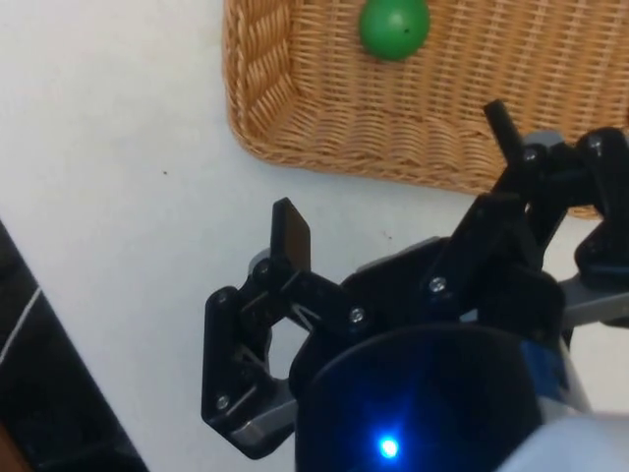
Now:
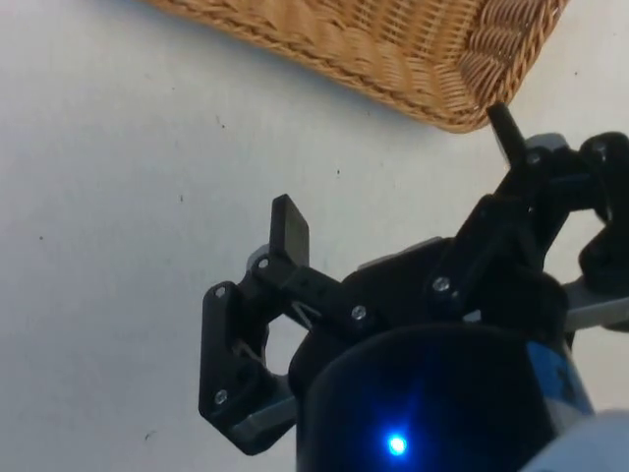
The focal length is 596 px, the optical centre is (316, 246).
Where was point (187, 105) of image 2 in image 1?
[355, 227]
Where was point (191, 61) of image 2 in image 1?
[352, 190]
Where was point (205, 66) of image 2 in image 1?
[366, 192]
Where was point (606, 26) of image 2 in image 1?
out of view
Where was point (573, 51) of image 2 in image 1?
out of view
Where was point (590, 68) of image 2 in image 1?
out of view
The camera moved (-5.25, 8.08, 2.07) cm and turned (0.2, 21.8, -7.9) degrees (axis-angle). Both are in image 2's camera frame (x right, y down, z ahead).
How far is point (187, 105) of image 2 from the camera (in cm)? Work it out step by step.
Match in image 1: (355, 227)
Lens distortion: small
Corrected for the turn = (355, 227) rotated by (-0.2, -21.8, 7.9) degrees = (125, 218)
Shift in y = 218 - 105 = 113 px
Pixels from centre = 218 - 246 = -28 px
Depth = (focal length * move down - pixels from centre * move ahead) / shift = (596 * 8.08 - (-28) * 2.07) / 113 = (4815.68 - (-57.96)) / 113 = 4873.64 / 113 = 43.1 cm
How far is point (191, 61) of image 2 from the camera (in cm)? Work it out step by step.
Match in image 1: (352, 190)
Lens distortion: small
Corrected for the turn = (352, 190) rotated by (-0.2, -21.8, 7.9) degrees = (127, 179)
Shift in y = 179 - 61 = 118 px
Pixels from centre = 179 - 246 = -67 px
Depth = (focal length * move down - pixels from centre * move ahead) / shift = (596 * 8.08 - (-67) * 2.07) / 118 = (4815.68 - (-138.69)) / 118 = 4954.37 / 118 = 42.0 cm
